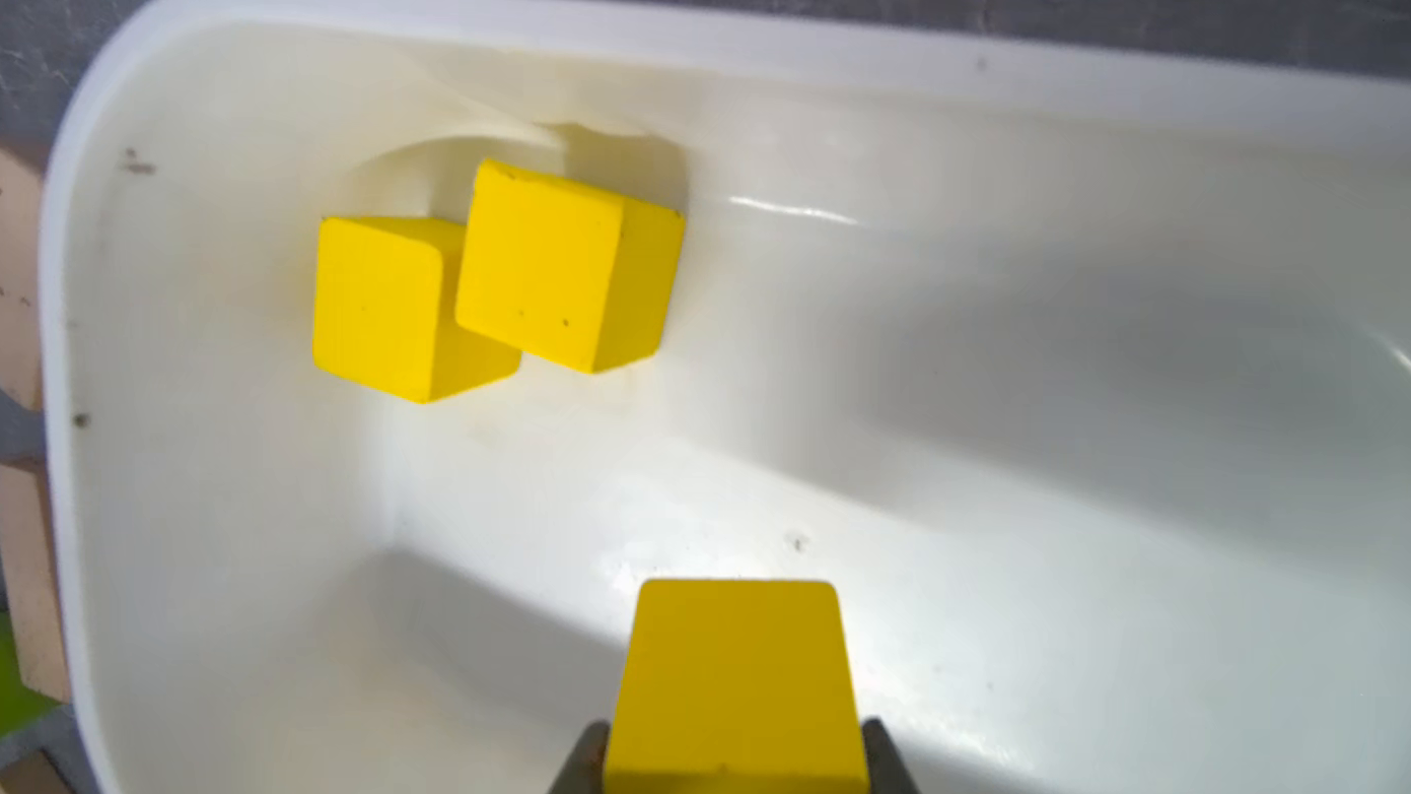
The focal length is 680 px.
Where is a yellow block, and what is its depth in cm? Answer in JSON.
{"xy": [735, 673], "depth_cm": 8.9}
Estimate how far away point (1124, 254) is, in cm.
12.0
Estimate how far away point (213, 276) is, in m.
0.14
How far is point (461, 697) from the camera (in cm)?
18.3
